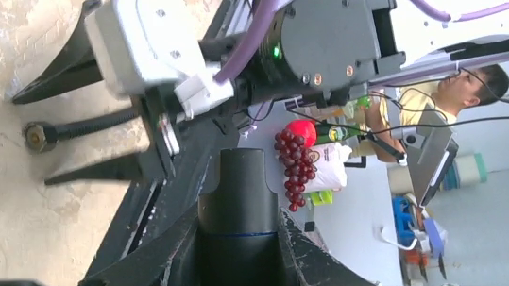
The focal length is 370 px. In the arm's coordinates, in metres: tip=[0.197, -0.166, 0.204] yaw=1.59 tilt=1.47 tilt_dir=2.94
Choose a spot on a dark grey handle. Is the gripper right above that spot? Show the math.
Dark grey handle: pixel (238, 194)
Spot straight below the gripper: left of the image
Error right in the image ≈ -0.034 m, after correcting for the viewing angle (in raw pixels, the point is right of the landing spot)
Error up in the image ≈ -0.007 m
Image right, in the arm's axes = (cos(yaw), sin(yaw)) = (cos(1.59), sin(1.59)) = (-0.019, 1.000)
Image up, in the arm's axes = (-sin(yaw), cos(yaw)) = (-1.000, -0.019)
Move = error right · image right + error up · image up = -0.034 · (-0.019, 1.000) + (-0.007) · (-1.000, -0.019) = (0.008, -0.034) m
Goal = tip + move = (0.197, -0.166) + (0.008, -0.034) = (0.205, -0.200) m
Distance to move = √(0.008² + (-0.034)²) = 0.035 m
Lined up (within 0.02 m)? 0.035 ≥ 0.02, so no
